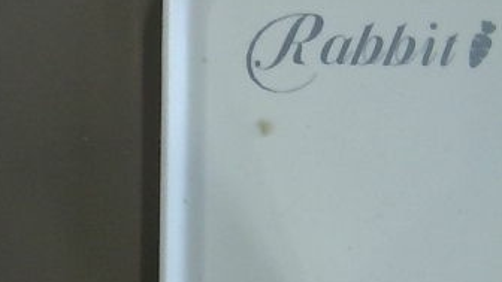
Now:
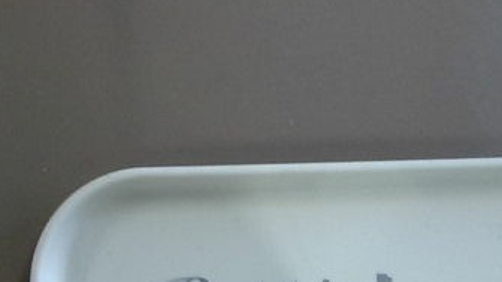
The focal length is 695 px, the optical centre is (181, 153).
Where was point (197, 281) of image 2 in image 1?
[313, 17]
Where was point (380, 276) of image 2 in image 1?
[485, 23]
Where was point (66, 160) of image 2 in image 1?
out of view
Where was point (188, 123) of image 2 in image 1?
out of view
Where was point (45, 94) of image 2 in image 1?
out of view
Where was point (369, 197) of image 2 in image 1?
out of view
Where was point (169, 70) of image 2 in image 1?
out of view
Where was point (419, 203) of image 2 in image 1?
out of view
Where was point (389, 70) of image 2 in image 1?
out of view
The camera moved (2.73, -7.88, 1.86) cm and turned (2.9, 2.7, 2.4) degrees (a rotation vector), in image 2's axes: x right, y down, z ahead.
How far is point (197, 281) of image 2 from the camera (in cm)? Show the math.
Same point in image 1: (313, 17)
Lens distortion: small
Corrected for the turn = (313, 17) rotated by (-2.9, -2.7, -2.4) degrees = (273, 49)
Disparity in y = 49 - 281 = -232 px
Pixels from centre = 49 - 153 = -104 px
Depth = (focal length * move down - pixels from centre * move ahead) / disparity = (695 * (-7.88) - (-104) * 1.86) / (-232) = (-5476.6 - (-193.44)) / (-232) = -5283.16 / (-232) = 22.8 cm
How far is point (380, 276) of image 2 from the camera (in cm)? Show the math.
Same point in image 1: (485, 23)
Lens distortion: small
Corrected for the turn = (485, 23) rotated by (-2.9, -2.7, -2.4) degrees = (440, 50)
Disparity in y = 50 - 276 = -226 px
Pixels from centre = 50 - 153 = -103 px
Depth = (focal length * move down - pixels from centre * move ahead) / disparity = (695 * (-7.88) - (-103) * 1.86) / (-226) = (-5476.6 - (-191.58)) / (-226) = -5285.02 / (-226) = 23.4 cm
